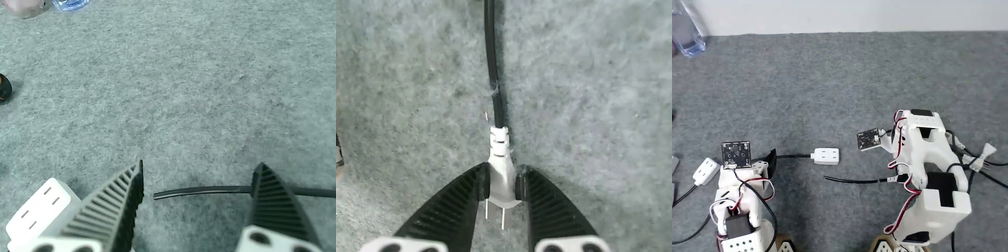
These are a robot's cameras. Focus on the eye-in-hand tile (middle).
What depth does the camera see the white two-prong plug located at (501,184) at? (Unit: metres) 0.118 metres.
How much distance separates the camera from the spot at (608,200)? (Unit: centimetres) 11.6 centimetres.
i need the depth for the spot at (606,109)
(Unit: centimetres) 10.0 centimetres.
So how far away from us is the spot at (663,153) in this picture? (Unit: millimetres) 100 millimetres.
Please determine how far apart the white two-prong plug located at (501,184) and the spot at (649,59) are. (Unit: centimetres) 8.3 centimetres.
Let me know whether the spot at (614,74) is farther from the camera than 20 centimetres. No.
